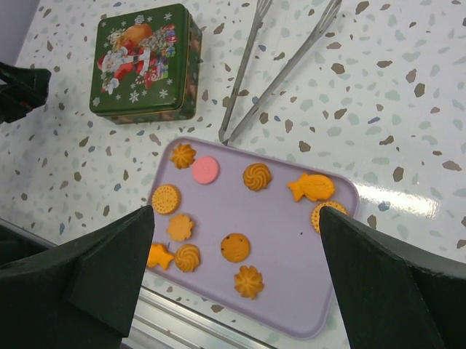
Question: How far forward until the jaws are level with the dark green Christmas-patterned tin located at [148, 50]? Give it in centimetres.
Answer: 35.9cm

Question: Is the pink cookie on the gripper's right or left side?
Answer: left

Question: Tell me how much farther the gripper must advance to line up with the lilac tray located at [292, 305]. Give it in centimetres.
Answer: 3.2cm

Question: How far across, left or right, is the dark green Christmas-patterned tin from the jaws? Give it in centimetres.
Answer: left: 14.2cm

Question: What's the left-right separation from the fingertips to the lilac tray? Give it in centimetres.
Answer: right: 7.3cm

